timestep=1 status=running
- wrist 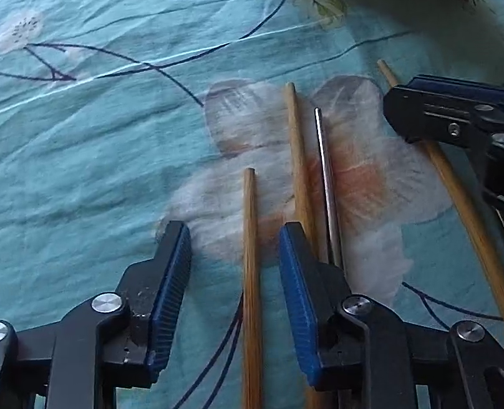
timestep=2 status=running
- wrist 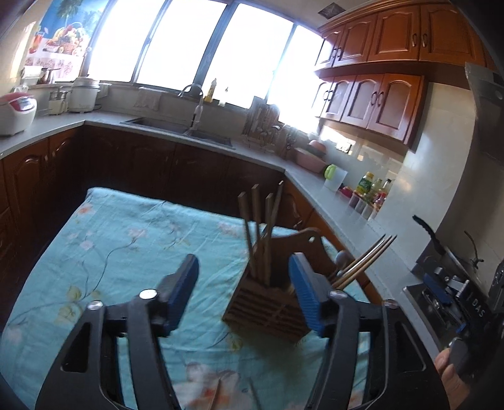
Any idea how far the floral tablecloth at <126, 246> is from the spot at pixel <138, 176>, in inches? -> 37.6
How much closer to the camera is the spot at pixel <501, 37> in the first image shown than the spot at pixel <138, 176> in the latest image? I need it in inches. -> 37.4
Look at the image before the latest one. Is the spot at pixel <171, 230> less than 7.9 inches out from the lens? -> Yes.
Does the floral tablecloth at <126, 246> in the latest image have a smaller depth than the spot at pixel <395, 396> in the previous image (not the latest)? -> No.
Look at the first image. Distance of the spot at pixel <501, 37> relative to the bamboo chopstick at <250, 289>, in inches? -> 8.0
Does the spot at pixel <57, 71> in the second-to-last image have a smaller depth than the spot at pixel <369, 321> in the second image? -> No.
